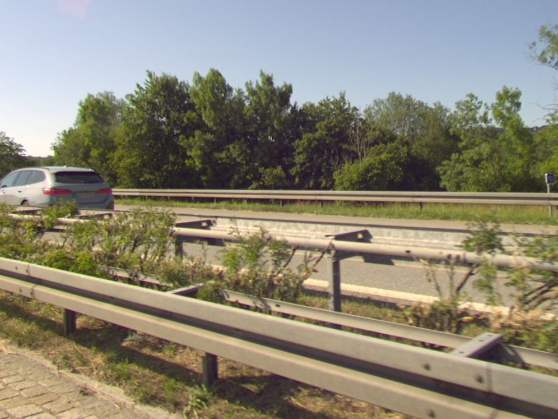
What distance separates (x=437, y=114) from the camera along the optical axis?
55971 millimetres

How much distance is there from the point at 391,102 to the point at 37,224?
53395mm

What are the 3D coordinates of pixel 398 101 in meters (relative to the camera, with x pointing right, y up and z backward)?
(12.35, 10.77, -56.75)

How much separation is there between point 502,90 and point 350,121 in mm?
18789

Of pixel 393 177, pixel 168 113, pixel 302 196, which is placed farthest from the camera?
pixel 168 113

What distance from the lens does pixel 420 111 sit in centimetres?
5836

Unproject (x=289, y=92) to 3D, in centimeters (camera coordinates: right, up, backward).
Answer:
(96, 1055, -5150)

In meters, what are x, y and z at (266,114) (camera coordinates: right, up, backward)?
(-1.13, 8.60, -51.87)

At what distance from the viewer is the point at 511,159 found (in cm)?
3579

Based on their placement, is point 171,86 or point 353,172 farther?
point 171,86

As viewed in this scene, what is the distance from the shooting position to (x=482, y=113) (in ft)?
124

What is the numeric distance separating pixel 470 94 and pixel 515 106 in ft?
10.1

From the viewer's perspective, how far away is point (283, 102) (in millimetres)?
51454

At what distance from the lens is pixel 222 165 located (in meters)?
54.0

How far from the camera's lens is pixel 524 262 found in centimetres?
323

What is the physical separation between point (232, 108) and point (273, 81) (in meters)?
5.73

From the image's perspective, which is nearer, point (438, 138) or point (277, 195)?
point (277, 195)

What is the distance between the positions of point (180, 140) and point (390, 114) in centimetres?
2073

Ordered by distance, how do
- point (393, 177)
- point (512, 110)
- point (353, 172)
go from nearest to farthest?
point (512, 110), point (353, 172), point (393, 177)

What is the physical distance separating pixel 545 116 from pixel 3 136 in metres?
61.0

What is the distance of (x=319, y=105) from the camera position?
52177 millimetres

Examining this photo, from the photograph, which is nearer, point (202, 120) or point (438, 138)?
point (438, 138)

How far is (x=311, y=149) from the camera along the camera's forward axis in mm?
49481
